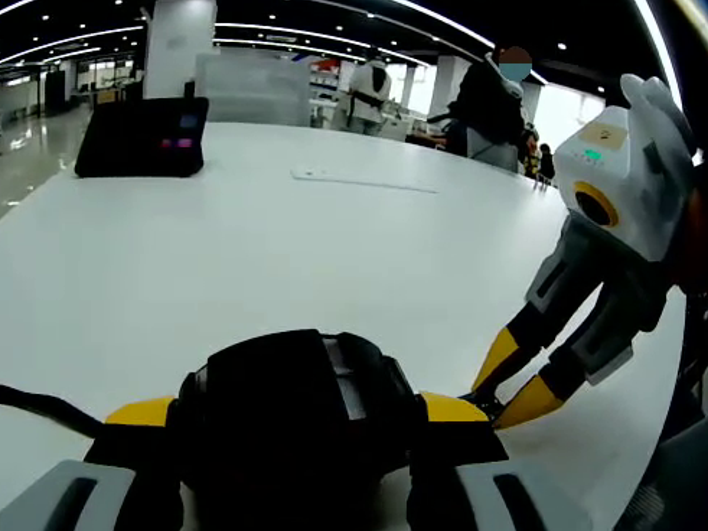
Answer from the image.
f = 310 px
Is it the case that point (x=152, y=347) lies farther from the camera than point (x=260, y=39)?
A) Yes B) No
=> B)
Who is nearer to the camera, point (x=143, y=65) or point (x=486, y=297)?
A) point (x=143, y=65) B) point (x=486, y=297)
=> B)
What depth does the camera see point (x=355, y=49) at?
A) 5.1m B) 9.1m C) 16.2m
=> A)
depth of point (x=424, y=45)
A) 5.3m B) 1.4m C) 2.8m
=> A)
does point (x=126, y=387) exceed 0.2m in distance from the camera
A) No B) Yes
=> A)
